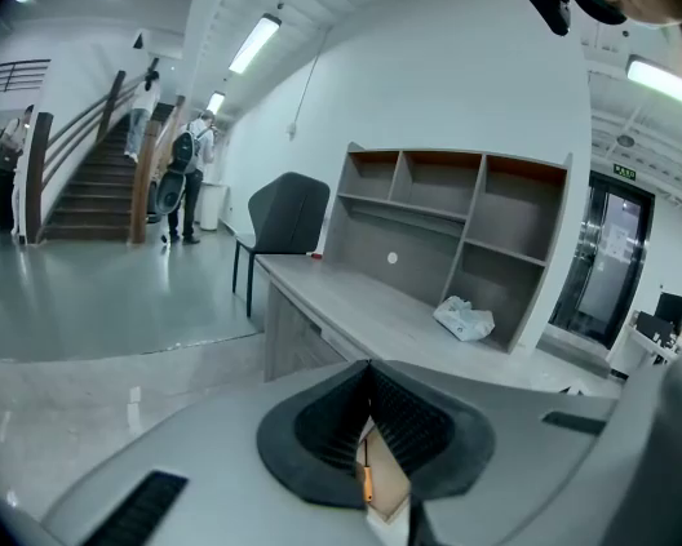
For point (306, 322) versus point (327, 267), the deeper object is point (306, 322).
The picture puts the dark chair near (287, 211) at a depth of 90.5 cm.
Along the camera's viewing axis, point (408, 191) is 74.4 cm out.
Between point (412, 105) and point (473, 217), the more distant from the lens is point (412, 105).
